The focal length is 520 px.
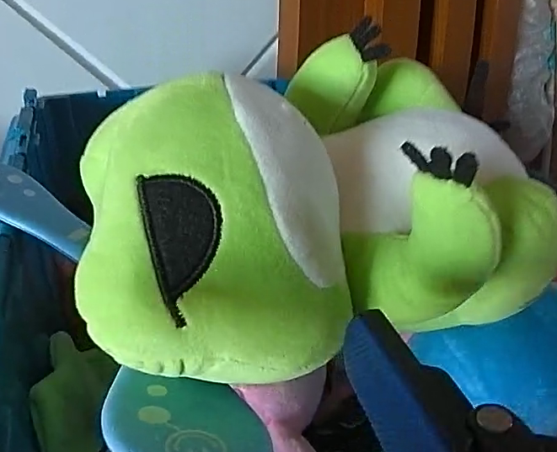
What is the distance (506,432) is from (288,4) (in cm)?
69.3

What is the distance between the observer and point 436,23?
0.764 meters

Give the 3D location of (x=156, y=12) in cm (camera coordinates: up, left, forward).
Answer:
(30.8, 16.8, 68.6)

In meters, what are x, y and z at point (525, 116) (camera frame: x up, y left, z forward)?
(0.198, -0.497, 0.928)

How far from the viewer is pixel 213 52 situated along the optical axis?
761 mm

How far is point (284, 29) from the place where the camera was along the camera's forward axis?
706 mm

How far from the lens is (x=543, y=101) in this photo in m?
0.921

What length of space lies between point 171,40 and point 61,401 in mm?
605

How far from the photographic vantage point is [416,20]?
0.728 m

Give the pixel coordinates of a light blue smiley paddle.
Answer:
(183,433)

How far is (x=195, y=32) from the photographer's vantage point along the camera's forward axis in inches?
28.78

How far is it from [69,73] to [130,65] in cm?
9.1

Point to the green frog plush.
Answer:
(233, 244)

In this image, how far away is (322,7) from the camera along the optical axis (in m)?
0.691

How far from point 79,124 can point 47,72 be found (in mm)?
190

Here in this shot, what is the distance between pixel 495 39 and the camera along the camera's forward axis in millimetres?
832
